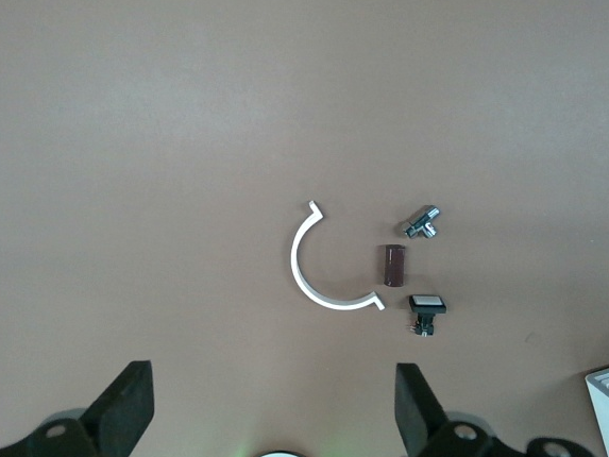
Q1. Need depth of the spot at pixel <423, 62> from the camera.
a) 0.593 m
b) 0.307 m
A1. a) 0.593 m

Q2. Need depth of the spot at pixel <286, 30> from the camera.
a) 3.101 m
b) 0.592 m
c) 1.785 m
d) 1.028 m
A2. b) 0.592 m

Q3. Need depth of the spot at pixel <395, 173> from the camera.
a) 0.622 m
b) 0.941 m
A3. a) 0.622 m

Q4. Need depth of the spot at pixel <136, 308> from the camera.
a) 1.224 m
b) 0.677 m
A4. b) 0.677 m

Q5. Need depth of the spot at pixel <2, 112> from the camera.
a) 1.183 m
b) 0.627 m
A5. b) 0.627 m

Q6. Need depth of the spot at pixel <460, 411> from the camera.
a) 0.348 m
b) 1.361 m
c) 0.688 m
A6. c) 0.688 m

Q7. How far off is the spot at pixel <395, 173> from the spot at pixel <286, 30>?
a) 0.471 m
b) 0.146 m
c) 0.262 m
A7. c) 0.262 m

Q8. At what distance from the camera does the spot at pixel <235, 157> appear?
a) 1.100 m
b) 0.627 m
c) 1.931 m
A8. b) 0.627 m

